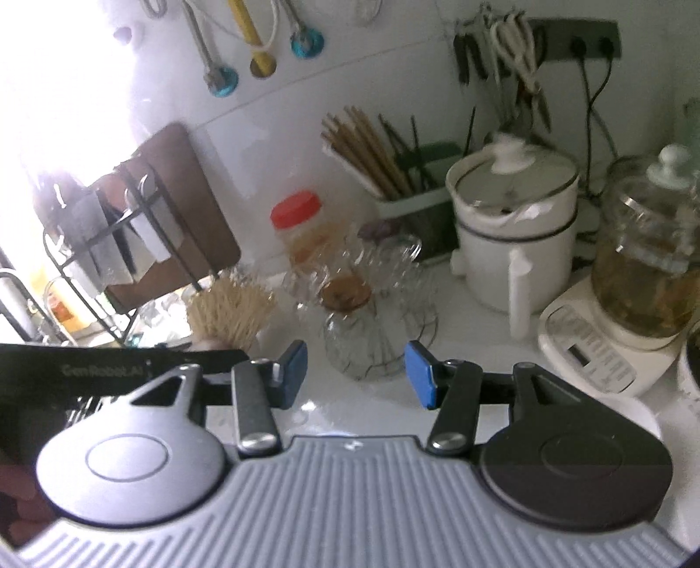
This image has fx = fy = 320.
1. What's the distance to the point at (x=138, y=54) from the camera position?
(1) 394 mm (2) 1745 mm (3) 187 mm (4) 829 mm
1
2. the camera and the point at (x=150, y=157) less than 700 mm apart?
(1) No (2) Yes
2
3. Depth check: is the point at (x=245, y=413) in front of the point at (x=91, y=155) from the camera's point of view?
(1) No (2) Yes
2
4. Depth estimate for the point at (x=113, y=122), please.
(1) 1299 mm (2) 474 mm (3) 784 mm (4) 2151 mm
2
